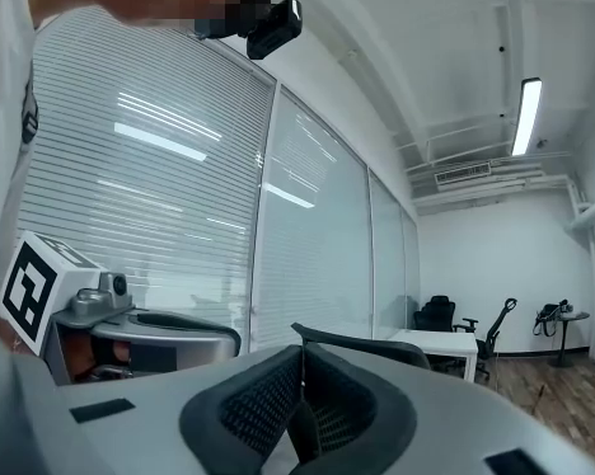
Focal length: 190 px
Has the spot at pixel (x=378, y=365) got more than 170 mm of space between it and the camera?
no
Say the depth of the spot at pixel (x=379, y=409). Tell me briefly.
The spot at pixel (x=379, y=409) lies at roughly 44 mm from the camera.
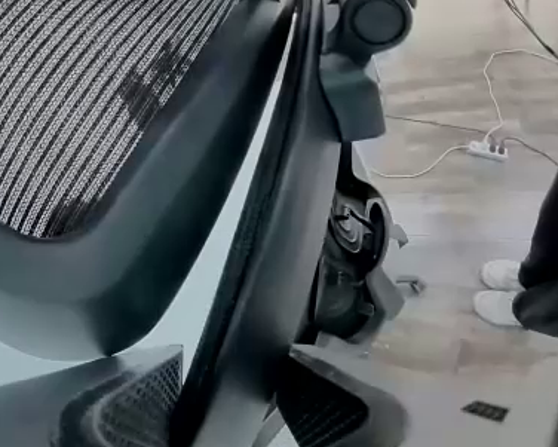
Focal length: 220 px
Has the spot at pixel (x=377, y=174) got more than 800 mm of space between it and the camera?
yes
Say the depth of the spot at pixel (x=399, y=70). Tell me briefly.
The spot at pixel (x=399, y=70) lies at roughly 1260 mm from the camera.
